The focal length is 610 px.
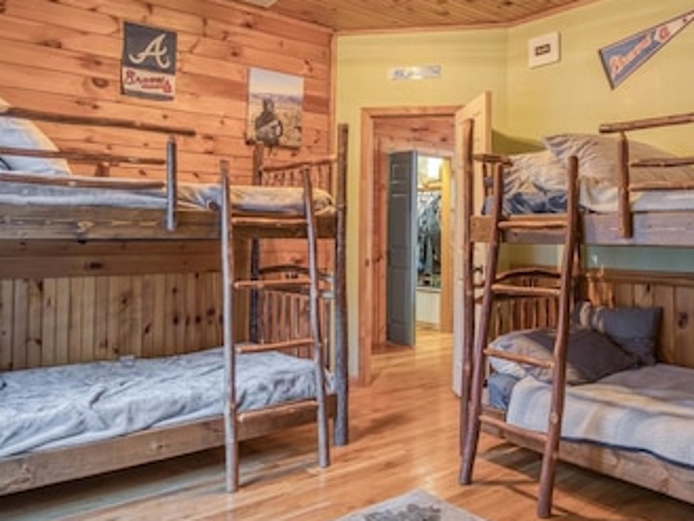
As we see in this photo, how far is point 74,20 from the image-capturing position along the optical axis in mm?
3875

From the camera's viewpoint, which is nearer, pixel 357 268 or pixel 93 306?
pixel 93 306

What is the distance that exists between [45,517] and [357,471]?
52.0 inches

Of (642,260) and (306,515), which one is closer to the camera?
(306,515)

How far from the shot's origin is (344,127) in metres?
3.44

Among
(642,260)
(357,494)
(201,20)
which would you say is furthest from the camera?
(201,20)

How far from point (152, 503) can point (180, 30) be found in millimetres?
2872

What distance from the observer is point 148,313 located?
4.11 metres

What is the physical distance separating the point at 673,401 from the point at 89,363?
10.4ft

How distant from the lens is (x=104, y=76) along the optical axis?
397 centimetres

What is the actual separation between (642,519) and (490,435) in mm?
912

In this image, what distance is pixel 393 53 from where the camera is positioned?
4725 mm

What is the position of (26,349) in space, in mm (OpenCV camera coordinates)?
(-1730, 491, 3753)

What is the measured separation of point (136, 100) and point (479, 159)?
2287 mm

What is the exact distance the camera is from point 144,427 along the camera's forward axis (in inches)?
116

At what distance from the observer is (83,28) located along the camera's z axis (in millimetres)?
3899

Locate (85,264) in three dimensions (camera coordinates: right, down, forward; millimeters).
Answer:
(-1493, 23, 3917)

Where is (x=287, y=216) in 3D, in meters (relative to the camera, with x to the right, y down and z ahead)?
(-0.28, -0.23, 3.33)

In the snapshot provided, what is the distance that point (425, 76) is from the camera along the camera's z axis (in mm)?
4661

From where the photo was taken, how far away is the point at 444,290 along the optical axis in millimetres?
7156

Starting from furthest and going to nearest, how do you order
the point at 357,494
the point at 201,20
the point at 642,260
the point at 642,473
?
the point at 201,20 > the point at 642,260 > the point at 357,494 > the point at 642,473

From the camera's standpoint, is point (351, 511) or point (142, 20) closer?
point (351, 511)

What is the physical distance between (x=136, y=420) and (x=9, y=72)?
2120mm
